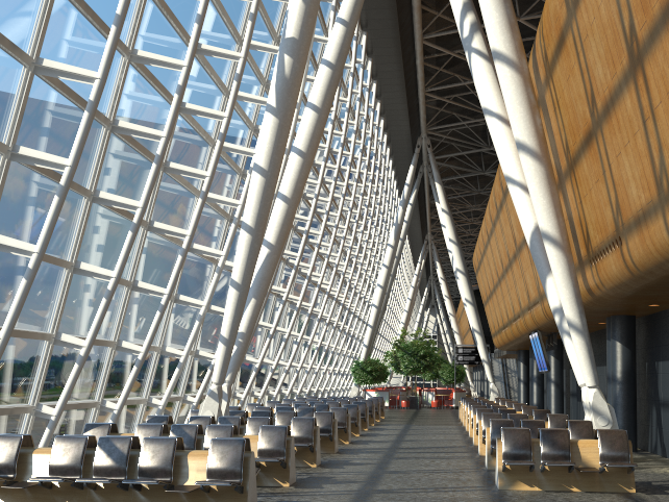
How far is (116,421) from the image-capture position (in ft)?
53.1

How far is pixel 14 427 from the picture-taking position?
1322cm

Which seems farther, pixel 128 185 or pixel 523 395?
pixel 523 395

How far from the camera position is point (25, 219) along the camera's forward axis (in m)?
12.2

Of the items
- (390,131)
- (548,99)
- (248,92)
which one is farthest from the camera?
(390,131)

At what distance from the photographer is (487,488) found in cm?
1302

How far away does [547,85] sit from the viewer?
54.8ft

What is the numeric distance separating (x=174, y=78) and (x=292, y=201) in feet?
15.4

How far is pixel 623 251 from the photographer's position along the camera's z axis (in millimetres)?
13942

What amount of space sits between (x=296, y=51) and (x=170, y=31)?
263 centimetres

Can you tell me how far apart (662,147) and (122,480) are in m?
7.32

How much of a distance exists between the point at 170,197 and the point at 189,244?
164 cm

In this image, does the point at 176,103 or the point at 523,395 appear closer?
the point at 176,103

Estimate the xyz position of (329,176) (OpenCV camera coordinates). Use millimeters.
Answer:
(-187, -2775, 34920)

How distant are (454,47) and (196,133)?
90.0ft

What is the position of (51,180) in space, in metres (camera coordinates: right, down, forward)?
(-3.91, -0.96, 12.72)

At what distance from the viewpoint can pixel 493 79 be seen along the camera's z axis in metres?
20.7

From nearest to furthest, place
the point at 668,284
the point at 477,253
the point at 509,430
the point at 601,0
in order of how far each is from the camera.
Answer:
the point at 601,0
the point at 509,430
the point at 668,284
the point at 477,253

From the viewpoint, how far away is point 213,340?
23.4m

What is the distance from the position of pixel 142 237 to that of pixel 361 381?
32.9m

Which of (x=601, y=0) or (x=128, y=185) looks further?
(x=128, y=185)

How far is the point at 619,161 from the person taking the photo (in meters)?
13.0

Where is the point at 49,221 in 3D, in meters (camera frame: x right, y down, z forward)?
(-3.44, -0.35, 11.09)
